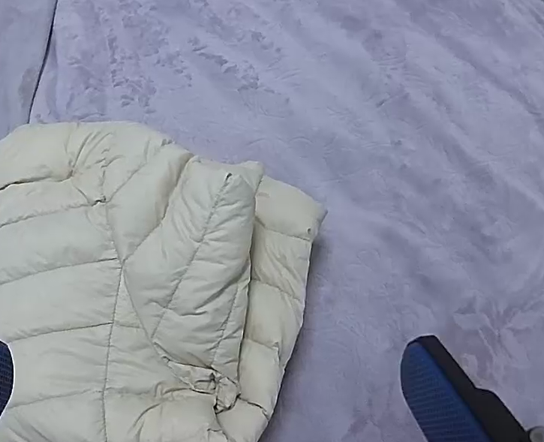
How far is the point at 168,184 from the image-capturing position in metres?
0.33

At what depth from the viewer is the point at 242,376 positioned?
1.052 feet

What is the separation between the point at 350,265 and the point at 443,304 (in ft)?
0.32

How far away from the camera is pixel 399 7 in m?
0.58

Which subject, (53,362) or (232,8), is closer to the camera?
(53,362)

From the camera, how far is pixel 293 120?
508mm

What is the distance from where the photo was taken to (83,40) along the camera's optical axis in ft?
1.79

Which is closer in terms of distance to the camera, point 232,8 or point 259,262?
point 259,262

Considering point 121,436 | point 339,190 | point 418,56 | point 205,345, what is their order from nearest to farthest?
1. point 121,436
2. point 205,345
3. point 339,190
4. point 418,56

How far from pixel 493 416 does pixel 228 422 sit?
0.823 feet

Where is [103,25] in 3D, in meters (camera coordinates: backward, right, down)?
(-0.558, -0.220, -0.266)

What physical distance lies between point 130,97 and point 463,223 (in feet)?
1.31

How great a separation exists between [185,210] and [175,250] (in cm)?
2.9

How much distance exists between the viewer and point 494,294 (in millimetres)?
412

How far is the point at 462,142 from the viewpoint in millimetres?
490

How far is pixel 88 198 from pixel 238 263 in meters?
0.12

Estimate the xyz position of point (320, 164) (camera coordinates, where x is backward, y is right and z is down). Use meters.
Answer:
(-0.487, 0.052, -0.059)

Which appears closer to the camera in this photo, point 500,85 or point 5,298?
point 5,298

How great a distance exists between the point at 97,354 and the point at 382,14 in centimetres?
53.7

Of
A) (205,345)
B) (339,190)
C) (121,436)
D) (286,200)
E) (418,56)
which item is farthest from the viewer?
(418,56)

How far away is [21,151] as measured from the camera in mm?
359

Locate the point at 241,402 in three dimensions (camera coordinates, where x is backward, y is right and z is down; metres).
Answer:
(-0.318, -0.019, 0.131)

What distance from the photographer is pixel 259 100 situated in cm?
51.8
